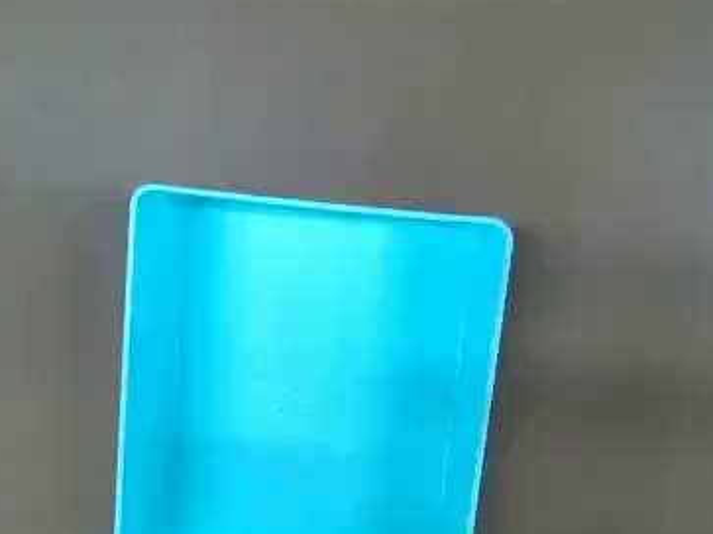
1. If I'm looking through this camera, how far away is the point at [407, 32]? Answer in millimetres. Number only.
565
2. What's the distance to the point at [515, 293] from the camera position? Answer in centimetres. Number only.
58.2
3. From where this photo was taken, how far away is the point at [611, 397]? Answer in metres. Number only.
0.588
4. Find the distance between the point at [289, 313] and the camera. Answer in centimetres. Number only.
58.7
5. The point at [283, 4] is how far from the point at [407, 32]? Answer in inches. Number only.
3.6
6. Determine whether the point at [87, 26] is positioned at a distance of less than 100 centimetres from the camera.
yes
